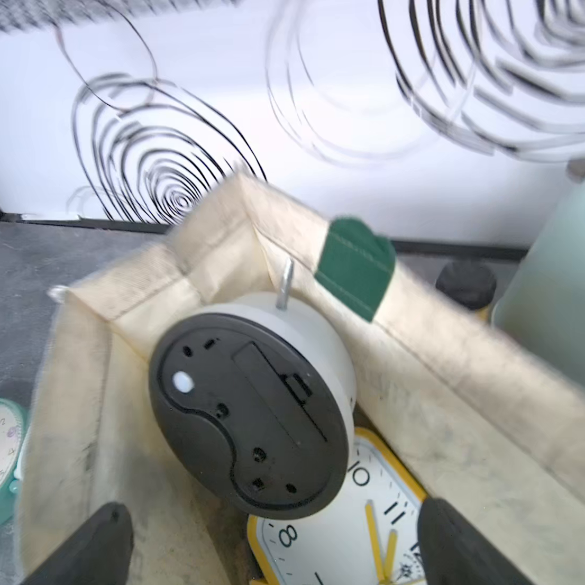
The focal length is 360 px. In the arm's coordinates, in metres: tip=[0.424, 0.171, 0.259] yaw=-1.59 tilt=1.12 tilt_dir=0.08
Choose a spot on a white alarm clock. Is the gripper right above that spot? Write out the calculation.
White alarm clock: pixel (249, 405)
Where the gripper would land: (325, 561)
Error right in the image: about -0.026 m
Error up in the image: about 0.057 m
Image right, in the arm's axes = (cos(yaw), sin(yaw)) = (cos(-1.59), sin(-1.59)) = (-0.019, -1.000)
Image up, in the arm's axes = (-sin(yaw), cos(yaw)) = (1.000, -0.019)
Move = error right * image right + error up * image up = -0.026 * (-0.019, -1.000) + 0.057 * (1.000, -0.019) = (0.057, 0.025) m
Target = tip + move = (0.424, 0.171) + (0.057, 0.025) = (0.481, 0.196) m
Distance to move = sqrt(0.057^2 + 0.025^2) = 0.062 m
Lined up (within 0.02 m)? 0.062 >= 0.02, so no
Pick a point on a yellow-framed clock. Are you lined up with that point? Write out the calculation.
Yellow-framed clock: pixel (353, 555)
Where the gripper would land: (325, 561)
Error right in the image: about 0.016 m
Error up in the image: about 0.002 m
Image right, in the arm's axes = (cos(yaw), sin(yaw)) = (cos(-1.59), sin(-1.59)) = (-0.019, -1.000)
Image up, in the arm's axes = (-sin(yaw), cos(yaw)) = (1.000, -0.019)
Move = error right * image right + error up * image up = 0.016 * (-0.019, -1.000) + 0.002 * (1.000, -0.019) = (0.002, -0.016) m
Target = tip + move = (0.424, 0.171) + (0.002, -0.016) = (0.426, 0.155) m
Distance to move = sqrt(0.002^2 + (-0.016)^2) = 0.016 m
Lined up (within 0.02 m)? 0.016 < 0.02, so yes
